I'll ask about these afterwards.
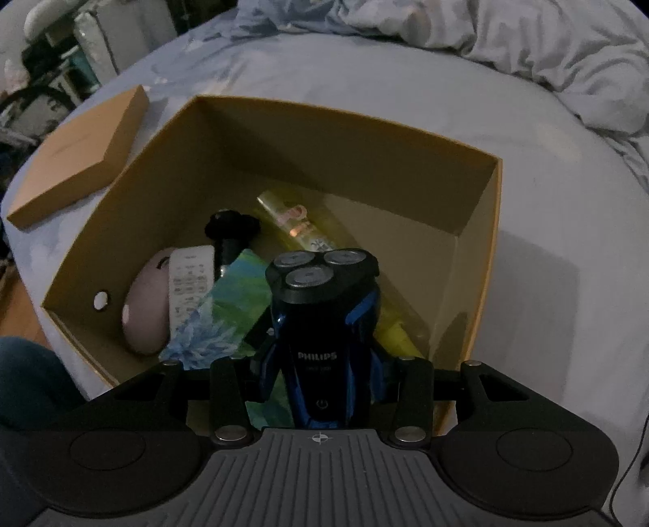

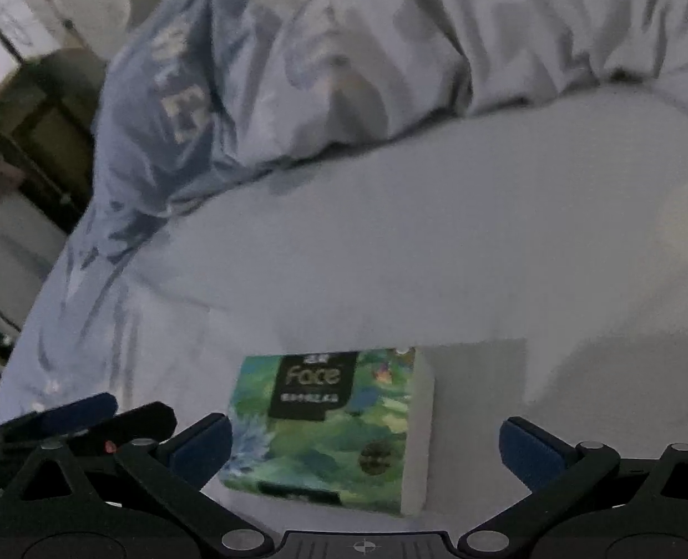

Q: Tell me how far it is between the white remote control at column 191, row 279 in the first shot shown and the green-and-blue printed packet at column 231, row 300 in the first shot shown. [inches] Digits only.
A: 3.5
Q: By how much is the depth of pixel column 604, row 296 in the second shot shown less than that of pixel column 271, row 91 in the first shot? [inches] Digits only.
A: 7.6
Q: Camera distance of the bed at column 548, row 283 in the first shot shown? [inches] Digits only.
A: 10.3
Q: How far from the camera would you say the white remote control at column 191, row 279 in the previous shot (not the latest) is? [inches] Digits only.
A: 10.1
